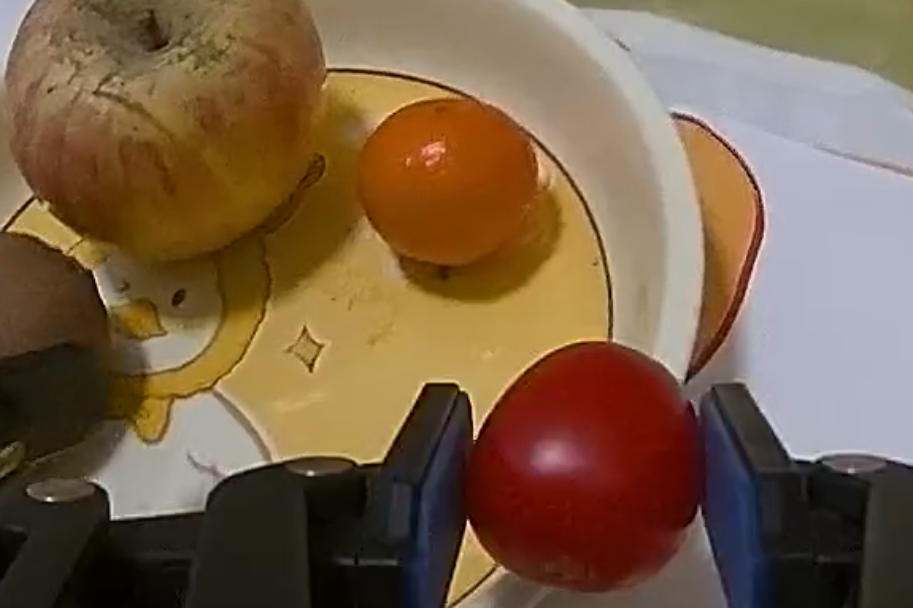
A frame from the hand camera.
> Is the sign of range_to(the small red tomato near column 586, row 456) minus range_to(the apple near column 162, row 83) negative or positive?
Negative
> Is the arm more likely to bump nearby things while moving the small red tomato near column 586, row 456 than while moving the apple?
No
> Sweeping upward from the bottom border of the picture, would the small red tomato near column 586, row 456 be reached after the apple?
No
> Turned a quarter turn clockwise, would the small red tomato near column 586, row 456 sit above the apple in the picture?
No
> If only a small patch of counter is free, is the apple the better one to put there rather than the small red tomato near column 586, row 456?
No
> After rotating the frame by 180°, which direction from the small red tomato near column 586, row 456, right or left, would you look to find the apple?
Right
